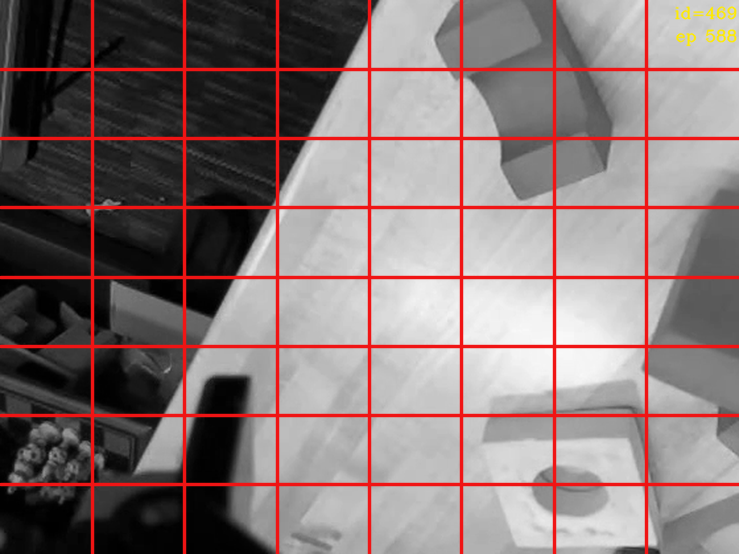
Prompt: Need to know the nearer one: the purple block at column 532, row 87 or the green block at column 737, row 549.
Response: The purple block.

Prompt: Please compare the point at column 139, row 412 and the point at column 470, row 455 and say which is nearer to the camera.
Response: The point at column 470, row 455.

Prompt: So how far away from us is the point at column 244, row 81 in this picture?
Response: Approximately 155.5 centimeters.

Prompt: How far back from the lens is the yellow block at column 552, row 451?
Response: Approximately 49.4 centimeters.

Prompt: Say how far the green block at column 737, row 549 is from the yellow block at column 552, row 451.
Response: Approximately 10.6 centimeters.

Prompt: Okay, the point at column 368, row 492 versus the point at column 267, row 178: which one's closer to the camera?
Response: The point at column 368, row 492.

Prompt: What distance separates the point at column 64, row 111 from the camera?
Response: Approximately 167.9 centimeters.

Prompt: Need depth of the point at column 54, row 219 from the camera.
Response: Approximately 175.8 centimeters.

